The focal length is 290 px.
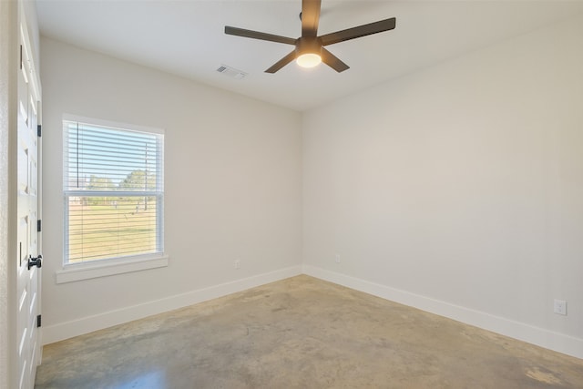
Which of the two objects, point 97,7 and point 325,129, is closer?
point 97,7

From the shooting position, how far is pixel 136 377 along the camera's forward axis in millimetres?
2090

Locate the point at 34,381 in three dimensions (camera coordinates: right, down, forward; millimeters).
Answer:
(-1782, 1293, 1987)

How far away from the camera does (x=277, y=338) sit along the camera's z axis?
2660mm

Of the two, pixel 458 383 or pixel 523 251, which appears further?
pixel 523 251

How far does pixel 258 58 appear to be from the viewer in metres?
2.98

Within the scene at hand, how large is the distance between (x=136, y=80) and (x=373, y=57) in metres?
2.53

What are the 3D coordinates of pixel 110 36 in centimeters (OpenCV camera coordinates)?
(-162, -141, 257)

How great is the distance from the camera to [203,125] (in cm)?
360

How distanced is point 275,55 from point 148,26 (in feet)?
3.76

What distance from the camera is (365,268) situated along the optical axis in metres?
3.90

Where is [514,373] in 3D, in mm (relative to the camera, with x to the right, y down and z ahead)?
(1667, 1336, 2148)

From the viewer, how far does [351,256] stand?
4.09 meters

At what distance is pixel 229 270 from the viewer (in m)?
3.87

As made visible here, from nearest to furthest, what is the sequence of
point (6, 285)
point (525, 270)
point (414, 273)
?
point (6, 285), point (525, 270), point (414, 273)

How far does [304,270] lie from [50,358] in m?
3.27

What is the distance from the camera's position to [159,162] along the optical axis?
10.7 ft

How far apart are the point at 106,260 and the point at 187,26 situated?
7.72 ft

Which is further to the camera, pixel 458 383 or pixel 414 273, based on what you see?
pixel 414 273

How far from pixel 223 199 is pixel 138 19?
2.12 meters

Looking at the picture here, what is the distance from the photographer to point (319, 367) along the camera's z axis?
222 cm

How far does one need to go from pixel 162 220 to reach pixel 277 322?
5.59 ft

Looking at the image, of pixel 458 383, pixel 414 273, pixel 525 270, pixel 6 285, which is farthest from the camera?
pixel 414 273
